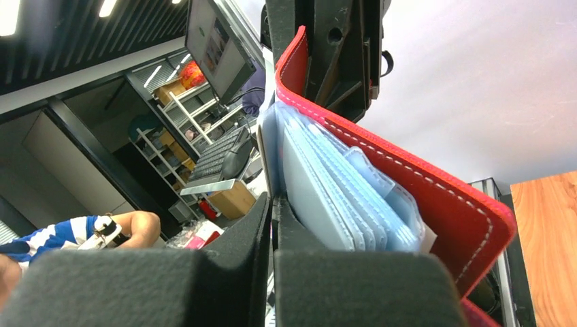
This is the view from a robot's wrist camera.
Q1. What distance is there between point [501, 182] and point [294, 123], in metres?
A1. 0.697 m

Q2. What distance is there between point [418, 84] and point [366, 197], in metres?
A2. 0.589 m

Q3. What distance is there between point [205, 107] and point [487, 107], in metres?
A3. 4.389 m

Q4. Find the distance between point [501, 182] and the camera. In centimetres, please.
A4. 62.8 cm

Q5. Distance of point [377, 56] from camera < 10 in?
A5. Yes

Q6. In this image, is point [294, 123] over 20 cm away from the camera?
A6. No

